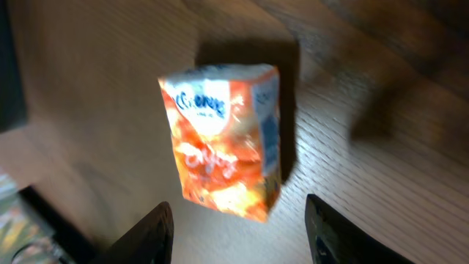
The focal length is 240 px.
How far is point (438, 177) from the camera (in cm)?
9.6
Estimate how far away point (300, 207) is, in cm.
13.8
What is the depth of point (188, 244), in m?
0.217
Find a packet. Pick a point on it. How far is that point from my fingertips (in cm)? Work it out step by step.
Where the fingertips would meet: at (231, 218), depth ≈ 9.5 cm
Packet: at (220, 97), depth ≈ 9.4 cm
Ahead = object depth - fingertip depth = 9.4 - 9.5 = -0.1 cm
Right of the fingertips ≈ -0.4 cm
Down from the fingertips ≈ -4.8 cm
Distance = sqrt(ahead^2 + right^2 + down^2) = sqrt((-0.1)^2 + (-0.4)^2 + (-4.8)^2) = 4.8 cm
